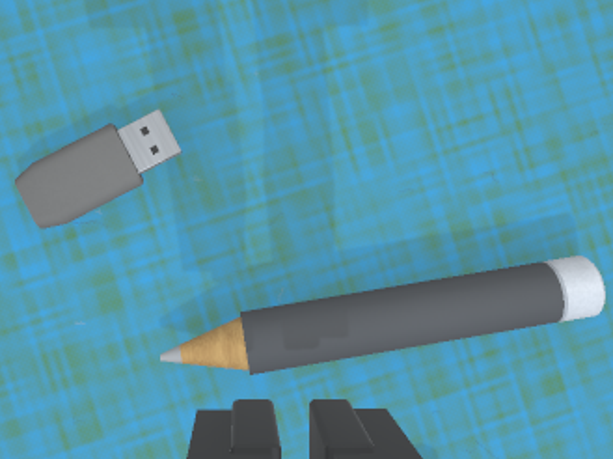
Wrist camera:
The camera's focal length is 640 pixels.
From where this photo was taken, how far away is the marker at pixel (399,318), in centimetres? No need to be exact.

About 15 centimetres

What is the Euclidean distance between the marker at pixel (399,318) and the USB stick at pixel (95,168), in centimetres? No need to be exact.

About 8 centimetres

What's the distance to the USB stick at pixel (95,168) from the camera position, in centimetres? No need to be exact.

About 15 centimetres

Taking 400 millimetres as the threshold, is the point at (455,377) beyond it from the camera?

No

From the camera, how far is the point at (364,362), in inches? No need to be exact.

About 7 inches

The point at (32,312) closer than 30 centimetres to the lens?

Yes

